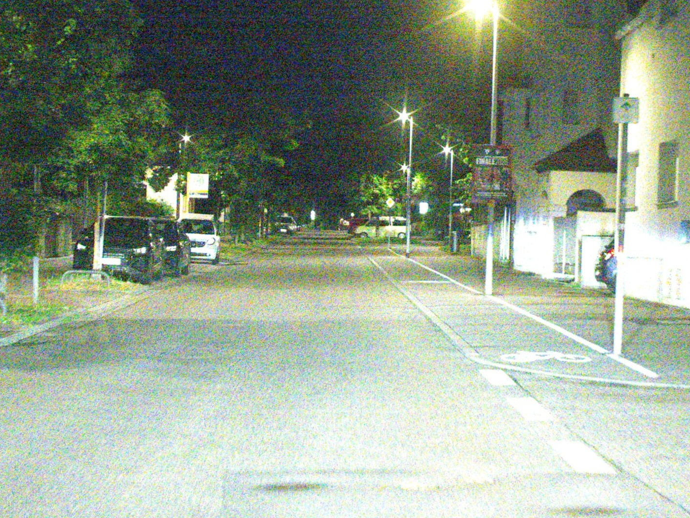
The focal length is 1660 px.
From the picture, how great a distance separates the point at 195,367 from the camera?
17205 mm

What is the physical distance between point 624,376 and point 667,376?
0.45 meters

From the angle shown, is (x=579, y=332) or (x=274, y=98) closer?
(x=579, y=332)

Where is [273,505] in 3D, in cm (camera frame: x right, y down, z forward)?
(-39, 134, 913)

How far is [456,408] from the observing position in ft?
45.3

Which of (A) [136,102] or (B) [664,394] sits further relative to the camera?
(A) [136,102]

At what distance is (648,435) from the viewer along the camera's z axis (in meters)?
12.1

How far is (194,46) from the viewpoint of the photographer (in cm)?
6713

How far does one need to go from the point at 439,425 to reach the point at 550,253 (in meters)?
36.3

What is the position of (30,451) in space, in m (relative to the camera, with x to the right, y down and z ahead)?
(-2.07, 1.26, 11.03)

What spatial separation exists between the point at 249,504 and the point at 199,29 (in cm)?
5861

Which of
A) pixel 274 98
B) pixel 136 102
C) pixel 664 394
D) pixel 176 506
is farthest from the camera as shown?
pixel 274 98

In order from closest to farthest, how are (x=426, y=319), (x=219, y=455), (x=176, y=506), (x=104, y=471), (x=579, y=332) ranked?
(x=176, y=506) → (x=104, y=471) → (x=219, y=455) → (x=579, y=332) → (x=426, y=319)

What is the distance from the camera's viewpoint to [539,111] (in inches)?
1994

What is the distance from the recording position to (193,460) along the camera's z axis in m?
10.8

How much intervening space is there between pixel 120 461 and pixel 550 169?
39.3 meters

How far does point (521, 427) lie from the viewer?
12.5 m

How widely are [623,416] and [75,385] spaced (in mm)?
5132

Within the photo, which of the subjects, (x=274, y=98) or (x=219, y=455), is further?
(x=274, y=98)

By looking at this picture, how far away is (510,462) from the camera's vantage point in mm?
10845

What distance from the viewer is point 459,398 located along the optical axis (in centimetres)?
1443

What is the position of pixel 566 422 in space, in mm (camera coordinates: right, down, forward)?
(1719, 1254, 12872)

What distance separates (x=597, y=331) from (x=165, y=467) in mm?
12780
